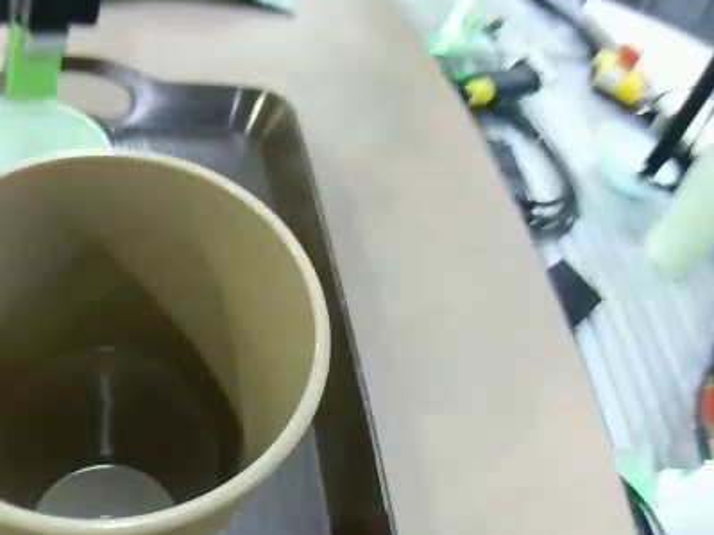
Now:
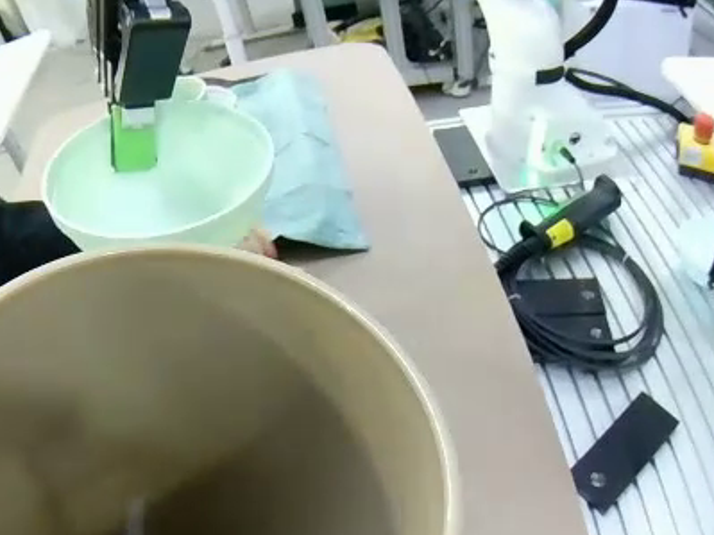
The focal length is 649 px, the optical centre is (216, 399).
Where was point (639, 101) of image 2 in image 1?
[559, 17]
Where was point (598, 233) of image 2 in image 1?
[512, 109]
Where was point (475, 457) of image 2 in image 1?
[435, 233]
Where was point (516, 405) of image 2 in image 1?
[477, 193]
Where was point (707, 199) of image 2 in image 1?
[620, 119]
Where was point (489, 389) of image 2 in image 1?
[445, 169]
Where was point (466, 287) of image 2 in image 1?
[409, 74]
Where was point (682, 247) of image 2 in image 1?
[598, 147]
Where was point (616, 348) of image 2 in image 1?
[536, 210]
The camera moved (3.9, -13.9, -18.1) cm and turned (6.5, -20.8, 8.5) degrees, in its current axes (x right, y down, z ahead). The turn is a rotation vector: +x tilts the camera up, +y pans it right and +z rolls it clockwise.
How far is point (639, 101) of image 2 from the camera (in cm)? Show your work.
In image 1: (559, 17)
Lens distortion: too large to triangulate
Depth ≈ 85.3 cm
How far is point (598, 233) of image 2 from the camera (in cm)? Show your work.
In image 1: (512, 109)
Lens distortion: too large to triangulate
Depth ≈ 76.5 cm
